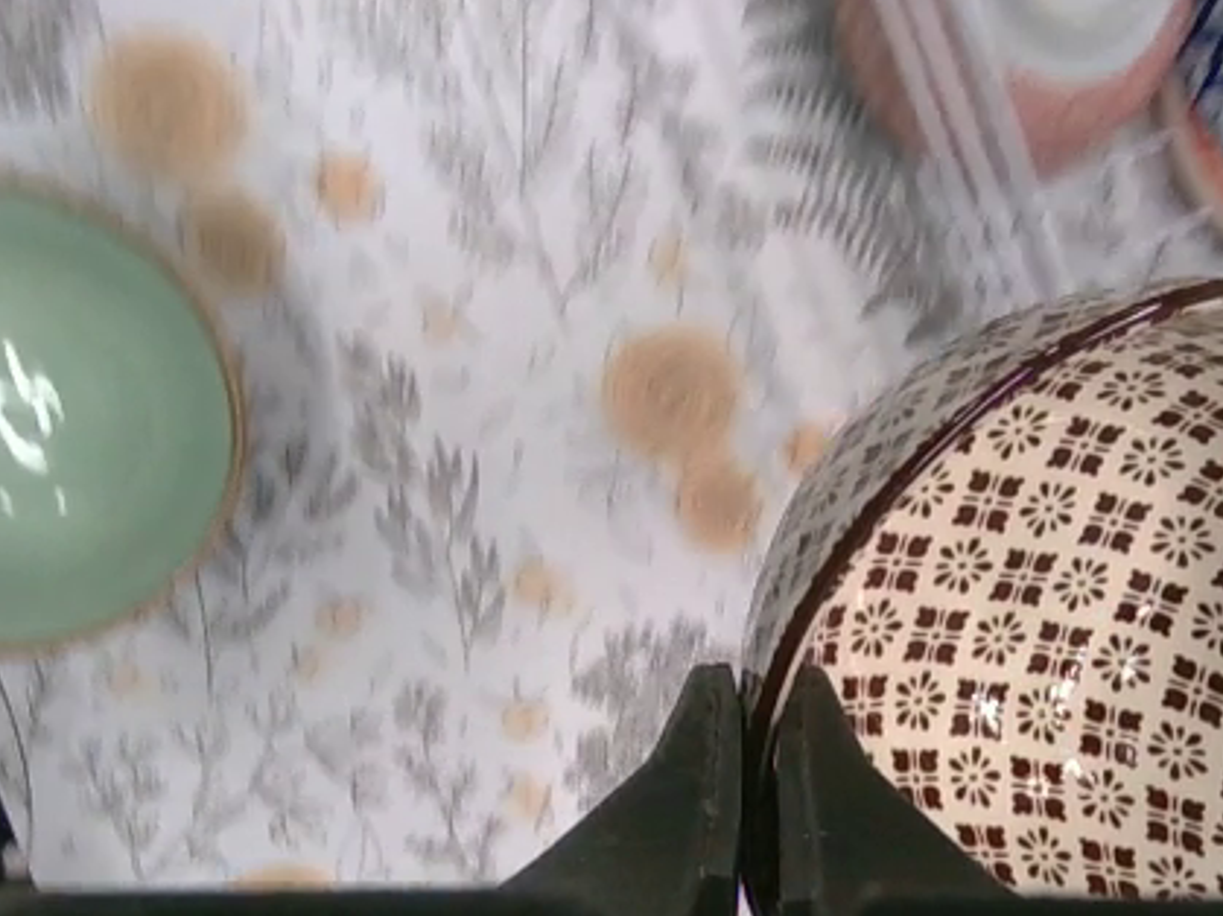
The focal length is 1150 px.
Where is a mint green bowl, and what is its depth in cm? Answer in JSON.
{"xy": [39, 392], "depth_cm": 33.8}
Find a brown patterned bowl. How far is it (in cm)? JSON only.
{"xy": [1169, 581], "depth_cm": 18.8}
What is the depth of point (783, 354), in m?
0.39
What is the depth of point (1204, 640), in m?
0.19
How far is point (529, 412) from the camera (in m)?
0.38
